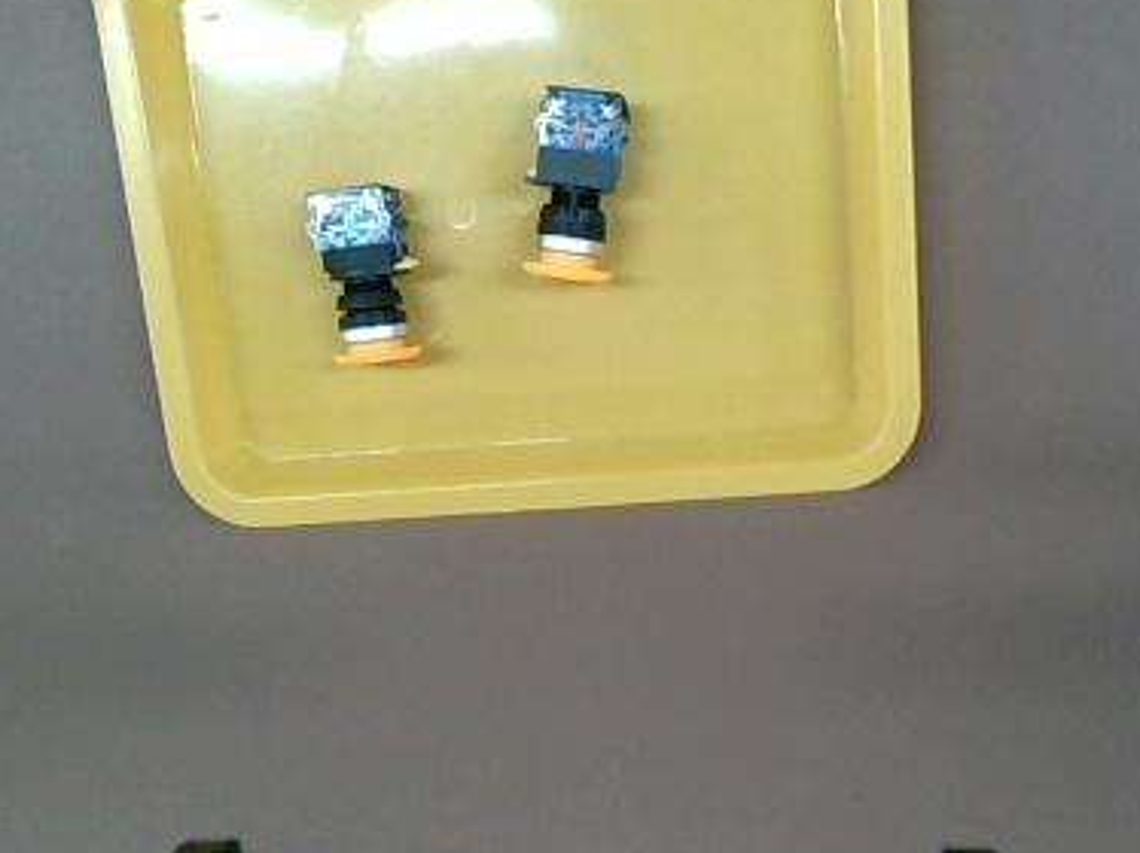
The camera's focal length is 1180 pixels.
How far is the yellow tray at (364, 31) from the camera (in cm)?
50.7
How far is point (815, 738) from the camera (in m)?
0.573
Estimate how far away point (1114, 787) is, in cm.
57.2
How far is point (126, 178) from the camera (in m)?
0.506
